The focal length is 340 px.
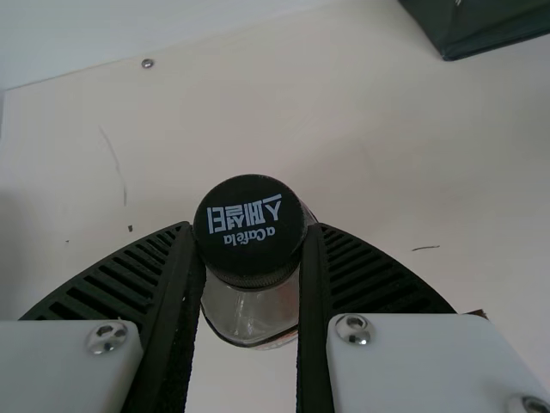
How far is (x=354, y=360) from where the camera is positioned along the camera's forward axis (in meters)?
0.063

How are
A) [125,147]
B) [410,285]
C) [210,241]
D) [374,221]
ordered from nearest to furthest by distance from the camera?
[410,285] < [210,241] < [374,221] < [125,147]

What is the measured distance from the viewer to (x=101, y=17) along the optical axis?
1.153 ft

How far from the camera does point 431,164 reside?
30.9cm

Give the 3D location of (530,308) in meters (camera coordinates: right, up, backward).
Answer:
(0.193, -0.081, -0.251)

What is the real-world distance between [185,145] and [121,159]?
6.6 centimetres

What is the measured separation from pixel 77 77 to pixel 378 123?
0.346 meters

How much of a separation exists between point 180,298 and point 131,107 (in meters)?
0.332

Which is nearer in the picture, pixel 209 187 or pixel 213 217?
pixel 213 217

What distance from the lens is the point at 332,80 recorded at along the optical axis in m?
0.361

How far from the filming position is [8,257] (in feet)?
0.982

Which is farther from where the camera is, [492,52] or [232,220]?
[492,52]

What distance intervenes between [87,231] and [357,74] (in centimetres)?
31.5

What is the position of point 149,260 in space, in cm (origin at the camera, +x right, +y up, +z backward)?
(-3.8, -1.8, -10.2)

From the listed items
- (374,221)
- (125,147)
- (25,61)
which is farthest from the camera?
(25,61)

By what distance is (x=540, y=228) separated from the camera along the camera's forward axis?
276 millimetres

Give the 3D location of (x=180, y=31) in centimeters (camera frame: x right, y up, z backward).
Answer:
(-11.0, 19.8, -38.9)

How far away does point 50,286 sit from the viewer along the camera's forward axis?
28.5 cm

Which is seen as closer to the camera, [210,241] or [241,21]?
[210,241]

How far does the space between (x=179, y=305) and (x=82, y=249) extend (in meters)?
0.259

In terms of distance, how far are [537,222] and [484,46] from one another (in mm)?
202

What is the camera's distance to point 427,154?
314mm

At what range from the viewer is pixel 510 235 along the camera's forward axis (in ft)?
0.905
